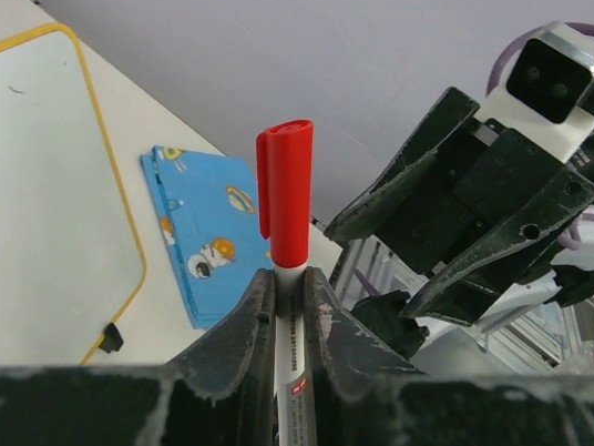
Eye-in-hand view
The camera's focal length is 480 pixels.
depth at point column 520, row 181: 26.7 cm
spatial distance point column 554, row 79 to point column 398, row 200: 10.7 cm
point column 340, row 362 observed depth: 7.7 cm
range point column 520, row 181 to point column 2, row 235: 34.7 cm
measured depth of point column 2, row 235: 34.2 cm
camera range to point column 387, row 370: 7.3 cm
